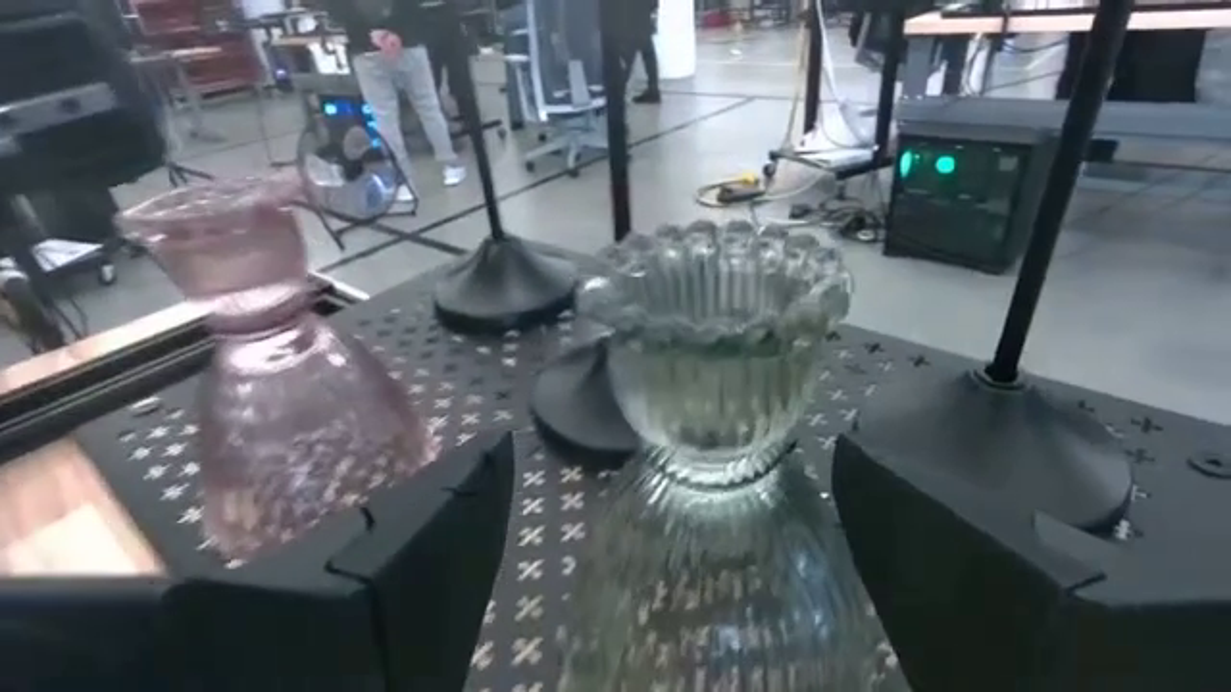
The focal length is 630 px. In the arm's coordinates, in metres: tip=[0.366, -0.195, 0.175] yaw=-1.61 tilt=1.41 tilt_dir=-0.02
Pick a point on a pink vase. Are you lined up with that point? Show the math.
Pink vase: pixel (314, 435)
Where the gripper would land if lowered straight down: (676, 456)
Offset right in the image ≈ -0.092 m
Offset up in the image ≈ 0.045 m
Image right, in the arm's axes = (cos(yaw), sin(yaw)) = (cos(-1.61), sin(-1.61)) = (-0.039, -0.999)
Image up, in the arm's axes = (-sin(yaw), cos(yaw)) = (0.999, -0.039)
Move = offset right × image right + offset up × image up = -0.092 × (-0.039, -0.999) + 0.045 × (0.999, -0.039) = (0.049, 0.090) m
Target = tip + move = (0.366, -0.195) + (0.049, 0.090) = (0.415, -0.105) m
Distance to move = √(0.049² + 0.090²) = 0.102 m
Lined up (within 0.02 m)? 0.102 ≥ 0.02, so no
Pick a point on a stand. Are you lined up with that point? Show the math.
Stand: pixel (506, 291)
Where the gripper would land if lowered straight down: (676, 456)
Offset right in the image ≈ -0.061 m
Offset up in the image ≈ 0.158 m
Image right, in the arm's axes = (cos(yaw), sin(yaw)) = (cos(-1.61), sin(-1.61)) = (-0.039, -0.999)
Image up, in the arm's axes = (-sin(yaw), cos(yaw)) = (0.999, -0.039)
Move = offset right × image right + offset up × image up = -0.061 × (-0.039, -0.999) + 0.158 × (0.999, -0.039) = (0.160, 0.055) m
Target = tip + move = (0.366, -0.195) + (0.160, 0.055) = (0.526, -0.140) m
Distance to move = √(0.160² + 0.055²) = 0.169 m
Lined up (within 0.02 m)? 0.169 ≥ 0.02, so no
